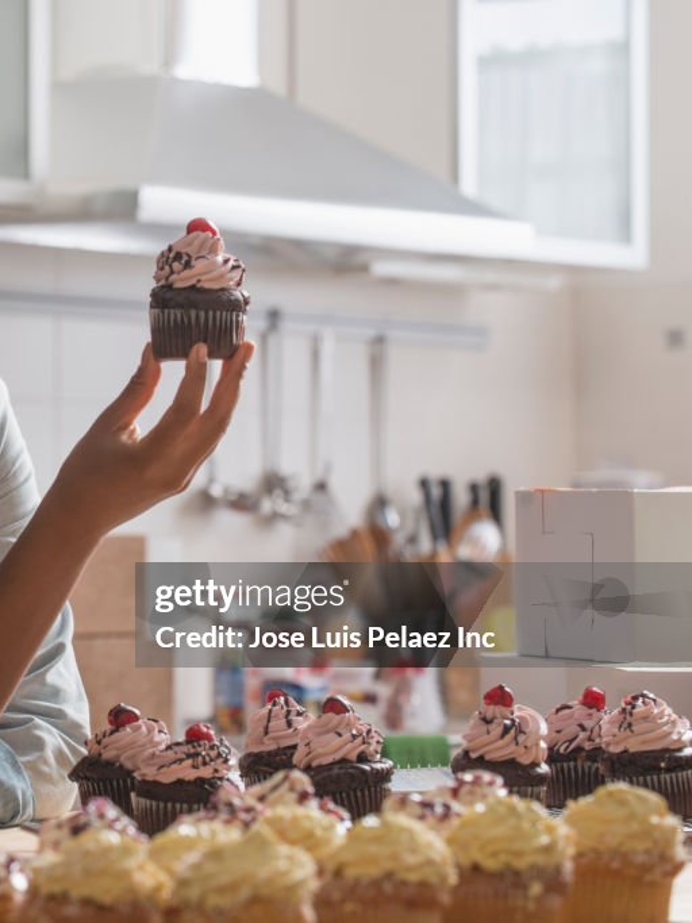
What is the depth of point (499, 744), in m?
2.511
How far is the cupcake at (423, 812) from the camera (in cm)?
214.5
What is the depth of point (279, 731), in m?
2.495
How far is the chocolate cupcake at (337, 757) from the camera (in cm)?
245.1
